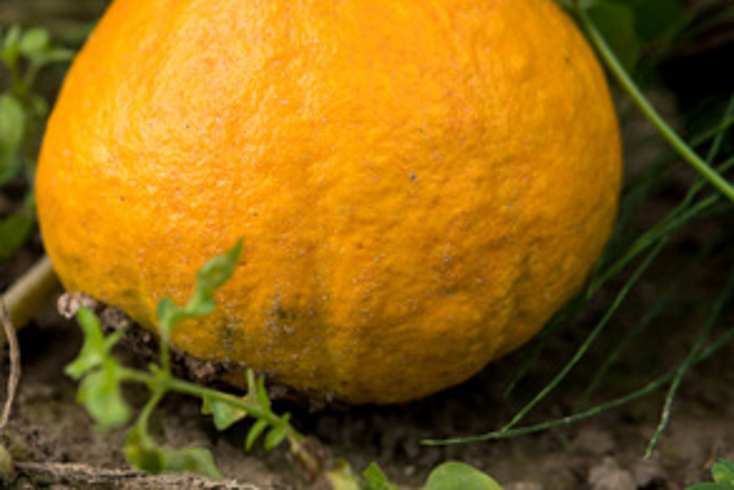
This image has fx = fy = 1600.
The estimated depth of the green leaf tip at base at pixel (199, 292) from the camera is 437 millimeters.
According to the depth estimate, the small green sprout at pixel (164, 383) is 422 millimeters from the camera.
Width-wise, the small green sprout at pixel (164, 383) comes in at 66 millimeters.
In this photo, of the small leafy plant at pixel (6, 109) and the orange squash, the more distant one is the small leafy plant.
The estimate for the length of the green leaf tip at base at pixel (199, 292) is 34 millimeters.
